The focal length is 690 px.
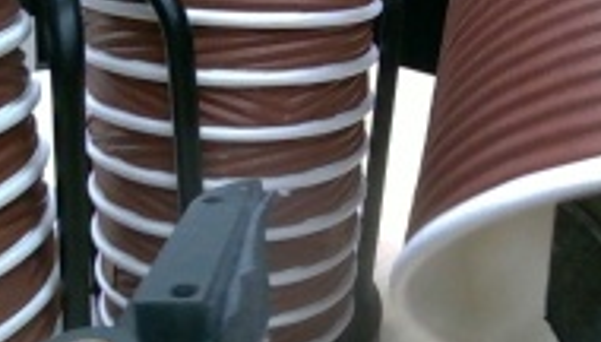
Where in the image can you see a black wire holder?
[178,49]

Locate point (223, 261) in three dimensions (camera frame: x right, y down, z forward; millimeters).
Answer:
(-9, 11, 82)

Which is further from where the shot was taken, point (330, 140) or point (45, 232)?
point (330, 140)

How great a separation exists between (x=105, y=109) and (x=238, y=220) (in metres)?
0.106

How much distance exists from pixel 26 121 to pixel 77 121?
0.60 inches

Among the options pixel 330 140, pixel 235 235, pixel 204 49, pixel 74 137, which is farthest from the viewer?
pixel 330 140

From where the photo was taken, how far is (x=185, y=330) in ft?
0.239

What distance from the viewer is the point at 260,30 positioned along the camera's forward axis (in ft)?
0.554

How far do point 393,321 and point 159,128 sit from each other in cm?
12.4

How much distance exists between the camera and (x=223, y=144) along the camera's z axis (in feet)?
0.582

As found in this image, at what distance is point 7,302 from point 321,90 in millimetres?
91

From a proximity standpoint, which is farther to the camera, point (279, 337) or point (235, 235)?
point (279, 337)

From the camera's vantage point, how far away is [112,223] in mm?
199

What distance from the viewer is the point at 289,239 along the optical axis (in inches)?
7.56

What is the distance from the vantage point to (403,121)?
47.6 cm

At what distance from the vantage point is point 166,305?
0.239 feet

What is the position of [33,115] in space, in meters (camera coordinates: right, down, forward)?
(-0.060, -0.012, 0.159)

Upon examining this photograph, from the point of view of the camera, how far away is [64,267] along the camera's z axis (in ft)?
0.516
